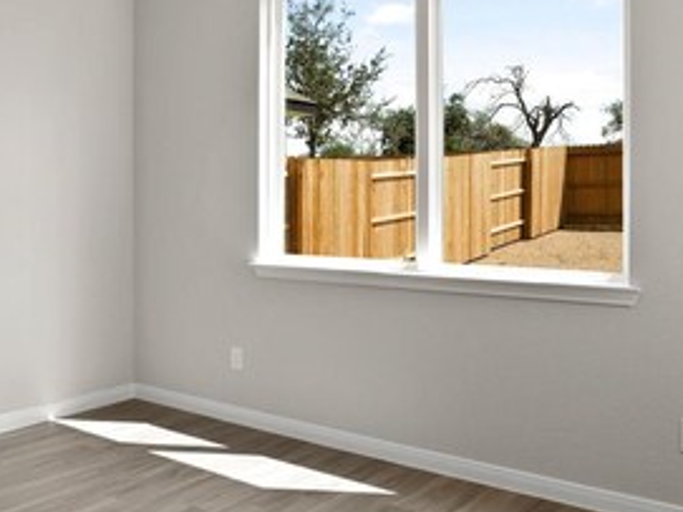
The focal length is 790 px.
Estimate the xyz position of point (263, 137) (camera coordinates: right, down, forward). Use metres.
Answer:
(-0.44, -0.65, 4.26)

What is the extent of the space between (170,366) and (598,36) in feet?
9.57

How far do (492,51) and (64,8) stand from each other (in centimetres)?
237

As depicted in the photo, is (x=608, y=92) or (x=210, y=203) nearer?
(x=608, y=92)

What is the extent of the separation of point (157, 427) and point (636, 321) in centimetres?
244

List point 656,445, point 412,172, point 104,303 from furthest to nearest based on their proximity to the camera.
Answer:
point 104,303 > point 412,172 > point 656,445

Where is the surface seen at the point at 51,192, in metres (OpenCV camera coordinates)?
(-1.63, -0.35, 4.24)

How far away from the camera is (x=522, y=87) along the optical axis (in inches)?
140

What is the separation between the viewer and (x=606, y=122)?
336cm

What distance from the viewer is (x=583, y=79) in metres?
3.40

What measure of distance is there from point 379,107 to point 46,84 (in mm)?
1842

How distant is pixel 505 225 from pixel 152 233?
2152mm

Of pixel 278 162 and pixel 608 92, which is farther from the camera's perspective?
pixel 278 162

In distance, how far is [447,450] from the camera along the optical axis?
146 inches

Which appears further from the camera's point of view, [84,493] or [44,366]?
[44,366]

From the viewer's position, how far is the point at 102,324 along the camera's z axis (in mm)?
4598

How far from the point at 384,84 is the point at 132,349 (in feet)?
7.39

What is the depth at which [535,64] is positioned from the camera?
139 inches

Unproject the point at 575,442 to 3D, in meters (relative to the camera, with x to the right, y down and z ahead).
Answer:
(0.92, 0.74, 3.40)

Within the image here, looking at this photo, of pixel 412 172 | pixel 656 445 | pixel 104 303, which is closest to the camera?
pixel 656 445

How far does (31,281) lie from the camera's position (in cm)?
417

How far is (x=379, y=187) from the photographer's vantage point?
3988 millimetres

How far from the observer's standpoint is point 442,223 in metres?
3.81
